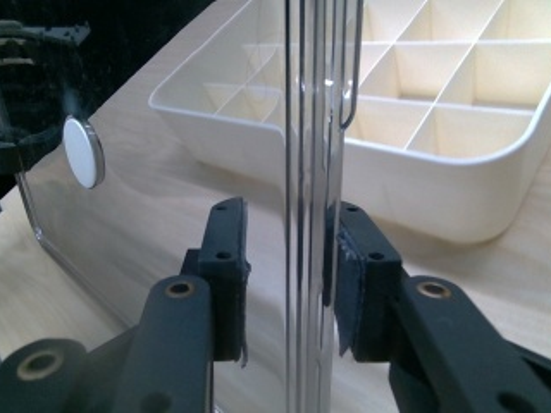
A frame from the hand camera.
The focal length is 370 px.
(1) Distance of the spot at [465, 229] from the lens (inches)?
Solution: 8.1 in
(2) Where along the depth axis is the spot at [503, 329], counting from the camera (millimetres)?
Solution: 187 mm
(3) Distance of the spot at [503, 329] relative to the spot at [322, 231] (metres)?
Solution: 0.154 m
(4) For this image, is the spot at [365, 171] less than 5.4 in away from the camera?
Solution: no
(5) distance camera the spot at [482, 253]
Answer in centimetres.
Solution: 21.3 cm
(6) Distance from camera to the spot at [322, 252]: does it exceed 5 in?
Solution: no
